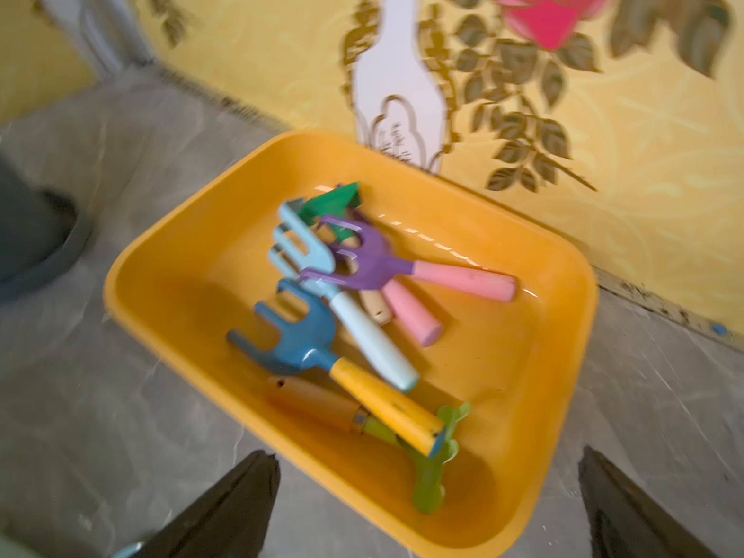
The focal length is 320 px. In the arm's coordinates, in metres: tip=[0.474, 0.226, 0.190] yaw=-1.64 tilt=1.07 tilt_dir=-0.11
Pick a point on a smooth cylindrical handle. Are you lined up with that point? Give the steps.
Smooth cylindrical handle: at (405, 417)
Where the gripper would land if it went straight down: (405, 499)
Offset right in the picture ≈ -0.001 m
Offset up in the picture ≈ 0.048 m
Picture right, in the arm's axes = (cos(yaw), sin(yaw)) = (cos(-1.64), sin(-1.64)) = (-0.069, -0.998)
Picture up, in the arm's axes = (-sin(yaw), cos(yaw)) = (0.998, -0.069)
Move = offset right * picture right + offset up * picture up = -0.001 * (-0.069, -0.998) + 0.048 * (0.998, -0.069) = (0.048, -0.002) m
New position = tip + move = (0.474, 0.226) + (0.048, -0.002) = (0.522, 0.224) m
Length of the move = sqrt(0.048^2 + (-0.002)^2) = 0.048 m
Lined up (within 0.02 m)? 0.048 >= 0.02, so no
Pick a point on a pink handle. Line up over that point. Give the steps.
Pink handle: at (408, 308)
Where the gripper would land if it went straight down: (405, 499)
Offset right in the picture ≈ -0.001 m
Offset up in the picture ≈ 0.143 m
Picture right, in the arm's axes = (cos(yaw), sin(yaw)) = (cos(-1.64), sin(-1.64)) = (-0.069, -0.998)
Picture up, in the arm's axes = (-sin(yaw), cos(yaw)) = (0.998, -0.069)
Move = offset right * picture right + offset up * picture up = -0.001 * (-0.069, -0.998) + 0.143 * (0.998, -0.069) = (0.143, -0.009) m
New position = tip + move = (0.474, 0.226) + (0.143, -0.009) = (0.617, 0.217) m
Length of the move = sqrt(0.143^2 + (-0.009)^2) = 0.143 m
Already lined up (within 0.02 m)? 0.143 >= 0.02, so no
